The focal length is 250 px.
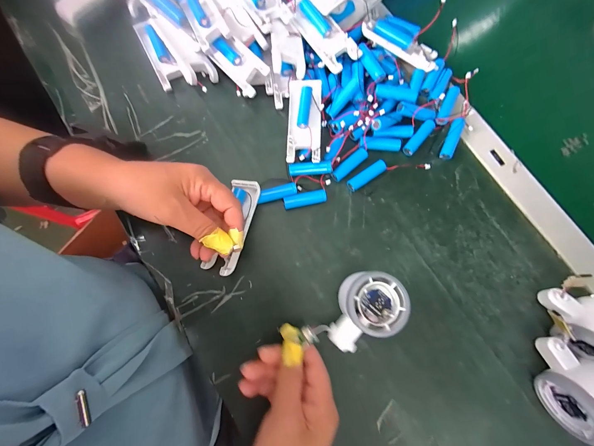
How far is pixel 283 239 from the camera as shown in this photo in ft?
0.97

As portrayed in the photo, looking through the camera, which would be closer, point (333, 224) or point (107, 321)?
point (107, 321)

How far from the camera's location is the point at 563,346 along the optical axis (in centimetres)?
25.8

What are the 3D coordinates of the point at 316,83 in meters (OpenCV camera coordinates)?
(0.024, -0.169, 0.307)

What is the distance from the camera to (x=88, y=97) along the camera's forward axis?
1.049 feet

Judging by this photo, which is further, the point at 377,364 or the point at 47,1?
the point at 47,1

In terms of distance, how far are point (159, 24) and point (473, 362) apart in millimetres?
548

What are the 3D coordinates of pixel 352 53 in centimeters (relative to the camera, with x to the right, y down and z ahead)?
(6.6, -20.3, 30.4)

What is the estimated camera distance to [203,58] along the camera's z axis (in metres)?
0.32

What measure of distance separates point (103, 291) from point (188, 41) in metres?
0.30

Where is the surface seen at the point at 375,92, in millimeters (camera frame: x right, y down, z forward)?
(97, -161, 312)

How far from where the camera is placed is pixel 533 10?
0.41 m

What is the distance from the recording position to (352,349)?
0.819 ft

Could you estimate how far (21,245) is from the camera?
0.20 m

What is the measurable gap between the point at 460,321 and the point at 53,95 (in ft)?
1.86

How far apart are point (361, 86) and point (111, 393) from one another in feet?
1.24

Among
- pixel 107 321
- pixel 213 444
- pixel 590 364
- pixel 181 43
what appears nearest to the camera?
pixel 107 321

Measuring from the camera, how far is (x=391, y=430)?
10.36 inches

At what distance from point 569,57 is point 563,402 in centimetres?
51.2

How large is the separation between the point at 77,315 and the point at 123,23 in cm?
38.3

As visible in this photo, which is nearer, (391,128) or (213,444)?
(391,128)

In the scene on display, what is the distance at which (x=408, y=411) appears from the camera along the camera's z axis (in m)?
0.27

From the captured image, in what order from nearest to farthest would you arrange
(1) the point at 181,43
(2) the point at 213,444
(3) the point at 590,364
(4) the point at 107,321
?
(4) the point at 107,321, (3) the point at 590,364, (1) the point at 181,43, (2) the point at 213,444
